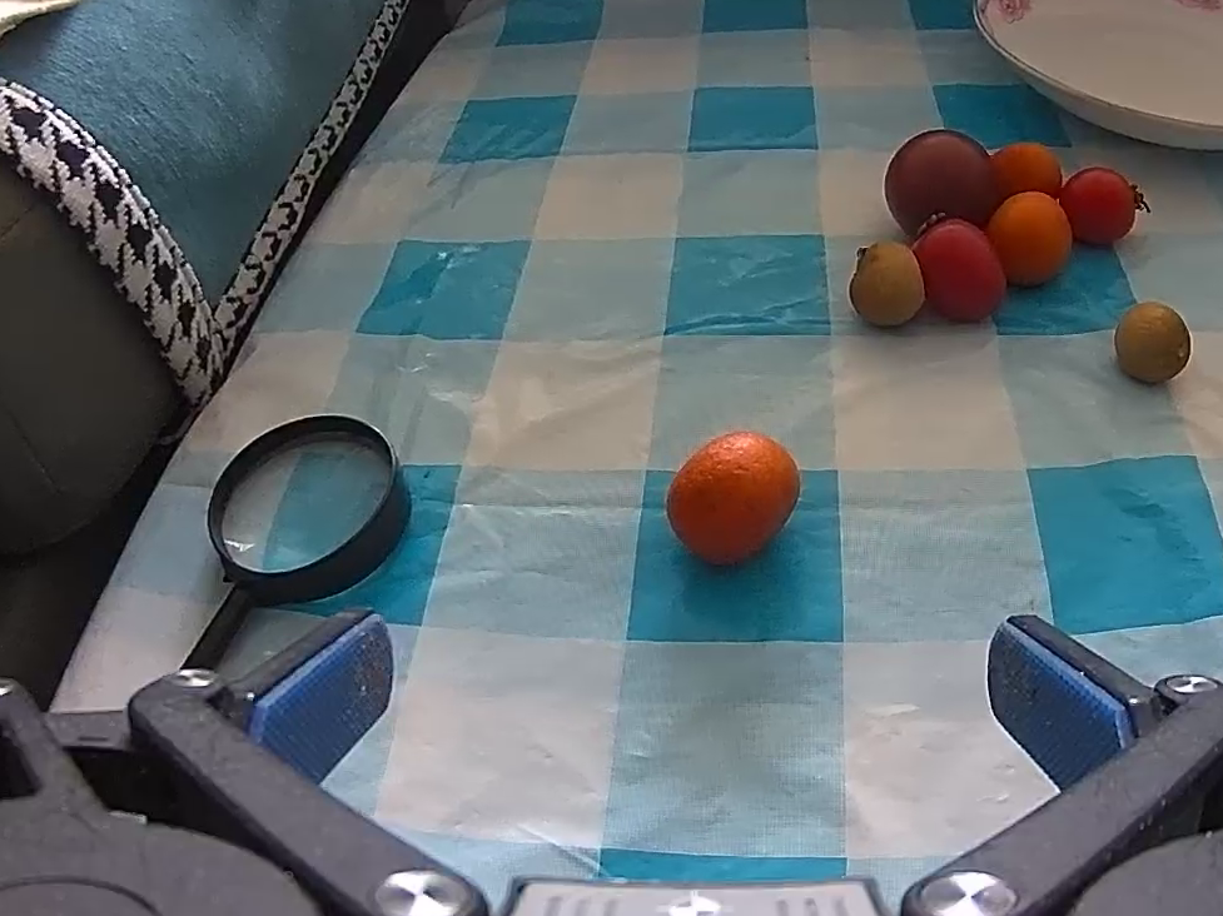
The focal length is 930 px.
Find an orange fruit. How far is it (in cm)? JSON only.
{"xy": [735, 492], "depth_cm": 23.2}
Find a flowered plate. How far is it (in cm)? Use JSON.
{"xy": [1159, 51], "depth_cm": 40.0}
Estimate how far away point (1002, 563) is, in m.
0.240
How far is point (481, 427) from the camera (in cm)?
28.9
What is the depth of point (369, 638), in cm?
12.9
